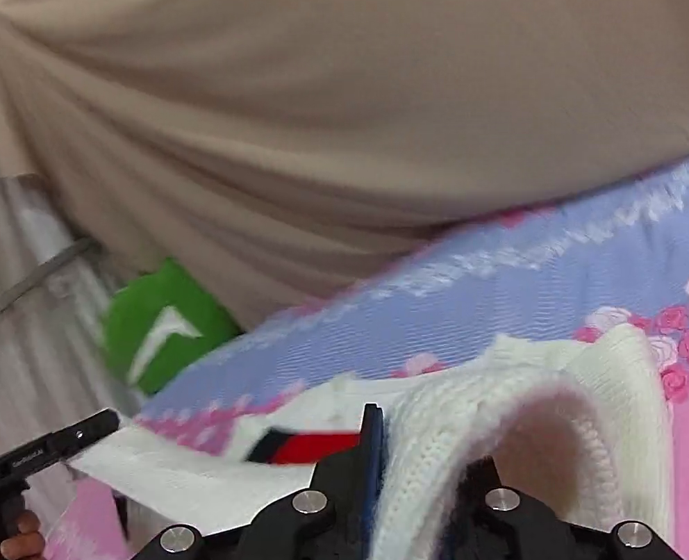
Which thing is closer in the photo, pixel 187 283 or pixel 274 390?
pixel 274 390

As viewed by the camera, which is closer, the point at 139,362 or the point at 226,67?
the point at 226,67

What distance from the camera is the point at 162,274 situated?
899 mm

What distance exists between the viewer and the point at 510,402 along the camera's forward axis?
0.085 m

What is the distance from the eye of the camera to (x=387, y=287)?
593 mm

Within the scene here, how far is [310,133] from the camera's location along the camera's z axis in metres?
0.530

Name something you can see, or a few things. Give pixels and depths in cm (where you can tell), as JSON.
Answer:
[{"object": "beige curtain", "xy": [365, 54], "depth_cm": 43.7}, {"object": "small white knit sweater", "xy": [601, 401]}]

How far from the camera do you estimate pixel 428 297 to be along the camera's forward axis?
507 mm

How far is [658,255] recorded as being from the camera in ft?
1.031

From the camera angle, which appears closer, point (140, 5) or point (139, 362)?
point (140, 5)

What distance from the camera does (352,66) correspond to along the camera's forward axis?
0.450 metres

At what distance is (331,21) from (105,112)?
45.8cm

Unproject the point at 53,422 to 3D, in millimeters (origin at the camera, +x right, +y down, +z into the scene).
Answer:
(-662, 293, 756)

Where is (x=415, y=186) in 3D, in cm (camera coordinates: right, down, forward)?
(8.8, -11.9, 52.9)

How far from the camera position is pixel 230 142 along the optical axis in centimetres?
57.8

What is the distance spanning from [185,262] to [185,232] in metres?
0.081

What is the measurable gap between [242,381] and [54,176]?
685 millimetres

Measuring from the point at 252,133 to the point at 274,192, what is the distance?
0.359 ft
